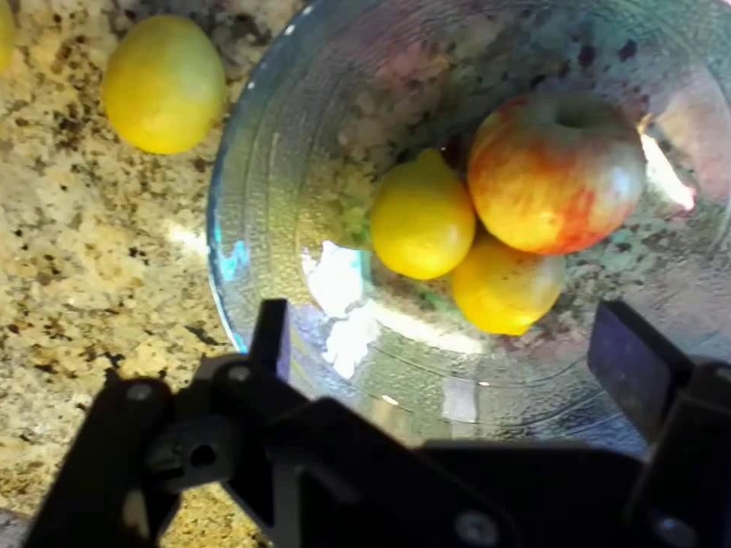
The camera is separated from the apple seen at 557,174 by 25.0 cm.
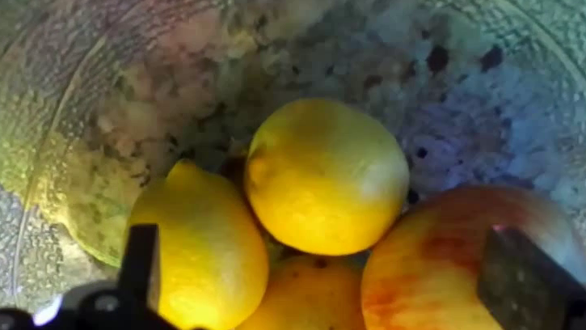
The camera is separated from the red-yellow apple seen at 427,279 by 19.8 cm.
